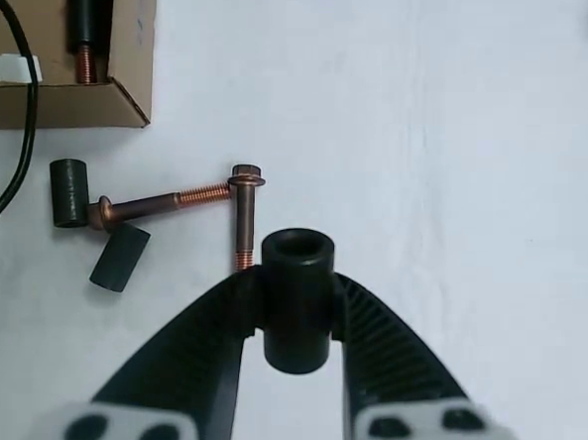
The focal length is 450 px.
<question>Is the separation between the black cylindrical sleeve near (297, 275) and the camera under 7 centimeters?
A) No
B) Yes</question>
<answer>A</answer>
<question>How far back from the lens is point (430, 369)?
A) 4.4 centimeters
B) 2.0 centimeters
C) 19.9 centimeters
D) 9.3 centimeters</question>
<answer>D</answer>
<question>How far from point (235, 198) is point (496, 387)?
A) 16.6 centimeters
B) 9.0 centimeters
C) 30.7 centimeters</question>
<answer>A</answer>
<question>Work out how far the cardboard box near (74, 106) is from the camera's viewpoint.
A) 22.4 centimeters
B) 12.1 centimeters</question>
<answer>A</answer>
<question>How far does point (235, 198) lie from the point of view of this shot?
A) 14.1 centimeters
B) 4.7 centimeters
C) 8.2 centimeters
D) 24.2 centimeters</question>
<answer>D</answer>
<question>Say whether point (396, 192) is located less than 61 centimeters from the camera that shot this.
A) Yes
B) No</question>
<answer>A</answer>
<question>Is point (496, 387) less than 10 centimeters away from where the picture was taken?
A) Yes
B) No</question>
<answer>B</answer>
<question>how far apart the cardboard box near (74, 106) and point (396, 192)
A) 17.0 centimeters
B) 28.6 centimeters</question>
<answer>A</answer>
